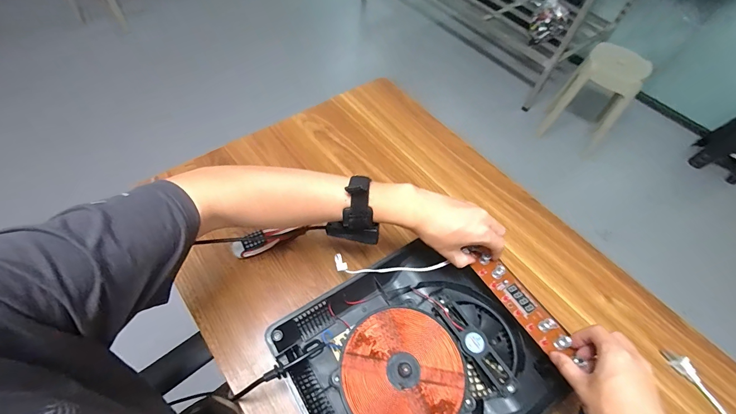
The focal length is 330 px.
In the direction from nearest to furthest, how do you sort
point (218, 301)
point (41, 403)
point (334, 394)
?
point (41, 403)
point (334, 394)
point (218, 301)

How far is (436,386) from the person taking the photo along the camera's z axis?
0.410m

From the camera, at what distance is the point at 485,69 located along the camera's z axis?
209.3cm

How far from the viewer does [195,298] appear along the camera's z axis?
493mm

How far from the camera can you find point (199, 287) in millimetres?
501

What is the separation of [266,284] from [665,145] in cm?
266.6

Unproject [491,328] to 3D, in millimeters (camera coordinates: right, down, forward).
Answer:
(178, 175, 483)

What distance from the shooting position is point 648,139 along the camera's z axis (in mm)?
2175

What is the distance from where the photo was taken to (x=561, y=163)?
1.954 metres

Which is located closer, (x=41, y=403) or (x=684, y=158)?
(x=41, y=403)

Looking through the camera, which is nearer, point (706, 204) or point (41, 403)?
point (41, 403)

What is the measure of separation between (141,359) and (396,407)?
15.70 inches

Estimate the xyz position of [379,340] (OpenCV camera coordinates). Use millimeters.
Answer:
(16, 172, 433)

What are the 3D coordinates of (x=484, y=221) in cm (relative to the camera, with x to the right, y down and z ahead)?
(14.4, 1.8, 41.4)

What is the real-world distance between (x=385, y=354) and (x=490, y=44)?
2.119m

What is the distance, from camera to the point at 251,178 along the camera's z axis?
0.362m

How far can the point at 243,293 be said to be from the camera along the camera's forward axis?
1.658ft

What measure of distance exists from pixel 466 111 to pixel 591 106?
718 mm

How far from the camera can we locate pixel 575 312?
1.741 feet

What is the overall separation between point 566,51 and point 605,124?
433 millimetres

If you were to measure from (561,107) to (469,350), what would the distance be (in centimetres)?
169.1

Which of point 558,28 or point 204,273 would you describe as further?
point 558,28

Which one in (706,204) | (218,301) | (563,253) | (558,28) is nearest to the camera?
(218,301)
